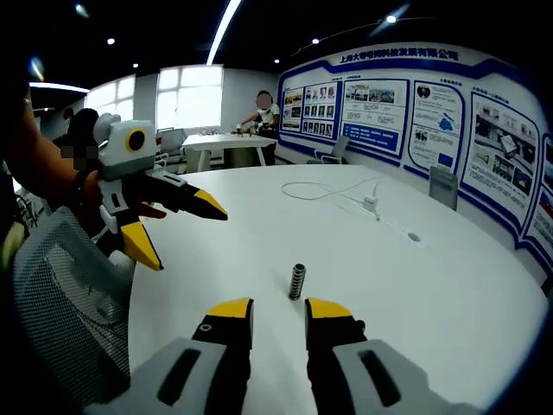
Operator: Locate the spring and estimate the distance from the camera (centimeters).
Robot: (297, 281), 21.3 cm
